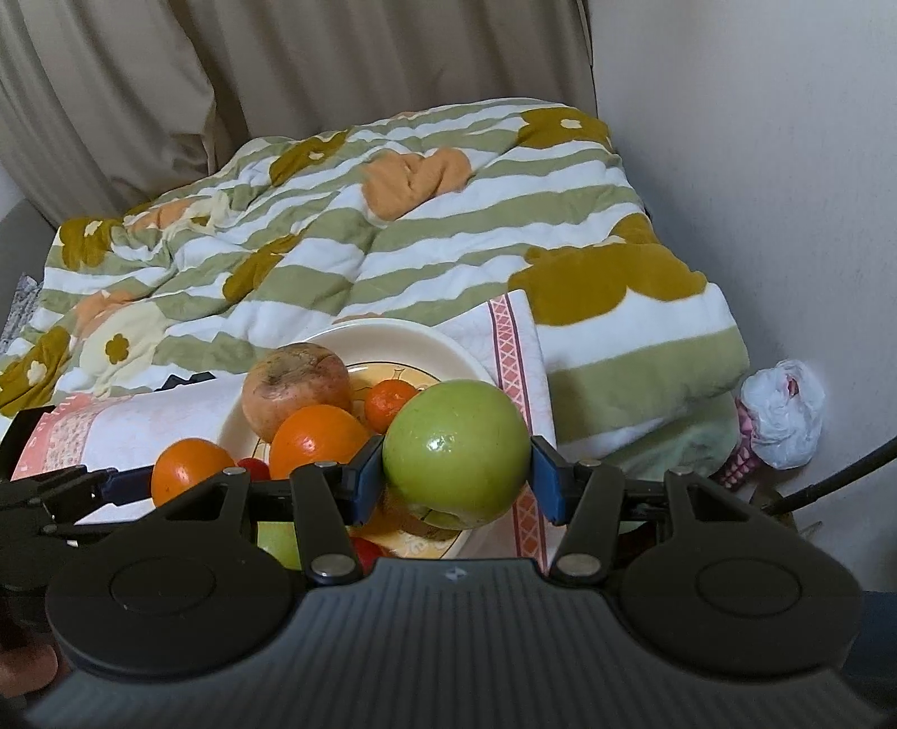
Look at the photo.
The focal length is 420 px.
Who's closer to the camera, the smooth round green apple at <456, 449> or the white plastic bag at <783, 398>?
the smooth round green apple
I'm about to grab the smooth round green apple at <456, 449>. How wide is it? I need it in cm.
4.5 centimeters
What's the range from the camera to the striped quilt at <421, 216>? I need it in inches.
29.4 inches
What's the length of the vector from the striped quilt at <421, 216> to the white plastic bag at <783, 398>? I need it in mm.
683 millimeters
